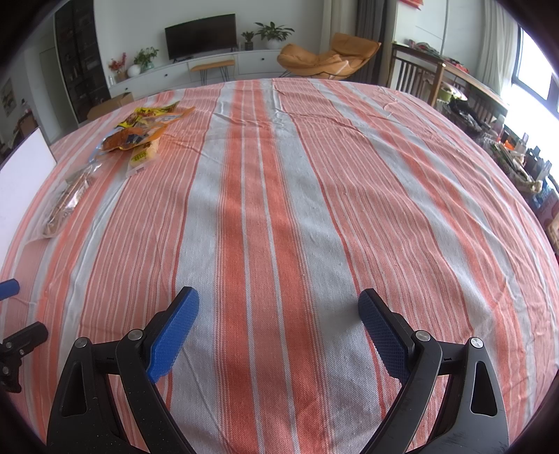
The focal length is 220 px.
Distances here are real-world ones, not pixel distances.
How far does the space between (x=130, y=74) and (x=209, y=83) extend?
1143 mm

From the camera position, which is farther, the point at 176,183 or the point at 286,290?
the point at 176,183

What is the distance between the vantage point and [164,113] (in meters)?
0.247

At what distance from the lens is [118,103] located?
1.679 m

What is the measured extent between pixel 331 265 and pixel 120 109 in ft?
1.977

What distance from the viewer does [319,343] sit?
0.096m

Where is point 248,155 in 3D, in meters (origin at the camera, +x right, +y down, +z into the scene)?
(-0.027, -0.071, 0.193)

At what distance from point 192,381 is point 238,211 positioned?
11.3 cm

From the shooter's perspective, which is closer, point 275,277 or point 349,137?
point 275,277

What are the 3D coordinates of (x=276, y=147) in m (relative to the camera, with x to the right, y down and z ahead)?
(0.000, -0.082, 0.201)

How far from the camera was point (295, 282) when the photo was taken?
0.385 ft

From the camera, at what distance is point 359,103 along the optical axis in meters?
0.303

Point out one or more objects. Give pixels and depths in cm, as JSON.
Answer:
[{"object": "striped tablecloth", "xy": [280, 196], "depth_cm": 15.9}]

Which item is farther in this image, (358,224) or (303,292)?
(358,224)

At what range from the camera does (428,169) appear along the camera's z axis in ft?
0.621

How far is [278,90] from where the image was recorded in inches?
12.99

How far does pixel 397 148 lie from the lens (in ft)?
0.697

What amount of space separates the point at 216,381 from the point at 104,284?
10.2 cm
